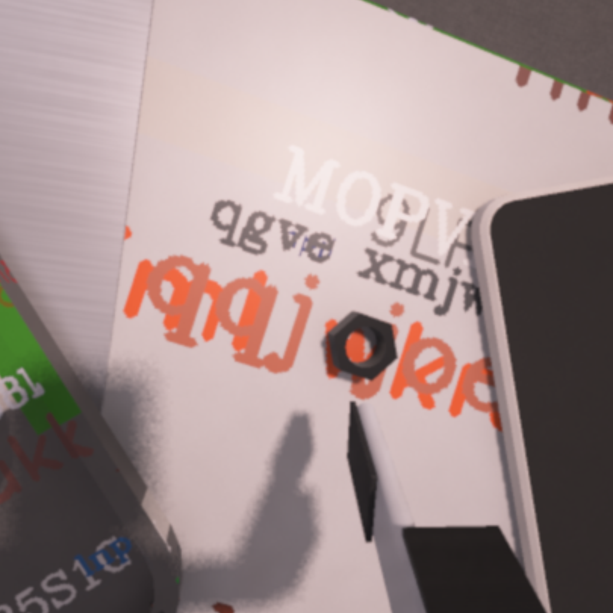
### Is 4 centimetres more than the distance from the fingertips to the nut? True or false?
False.

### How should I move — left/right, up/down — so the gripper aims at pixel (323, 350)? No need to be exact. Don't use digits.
Right four centimetres / up zero centimetres.

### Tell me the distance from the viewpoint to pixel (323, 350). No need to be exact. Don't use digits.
Fourteen centimetres.

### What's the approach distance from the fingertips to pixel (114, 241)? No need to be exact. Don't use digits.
Four centimetres.

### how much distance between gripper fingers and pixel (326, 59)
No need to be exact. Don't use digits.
Ten centimetres.

